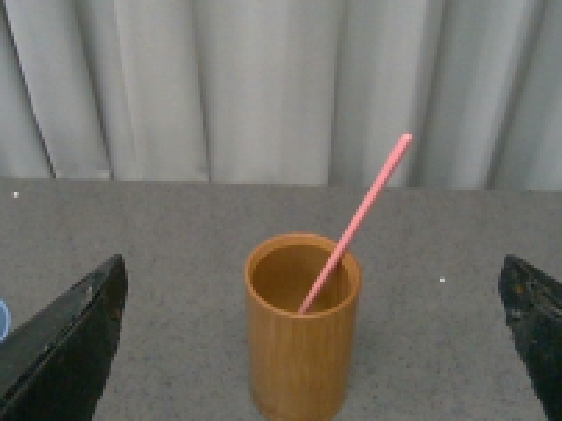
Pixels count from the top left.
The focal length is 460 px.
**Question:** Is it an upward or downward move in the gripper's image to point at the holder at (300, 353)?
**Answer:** down

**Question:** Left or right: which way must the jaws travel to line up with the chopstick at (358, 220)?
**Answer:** right

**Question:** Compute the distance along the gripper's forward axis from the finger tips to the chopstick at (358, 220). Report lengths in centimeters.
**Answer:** 18.3

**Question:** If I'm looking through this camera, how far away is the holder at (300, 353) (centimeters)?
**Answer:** 29.9

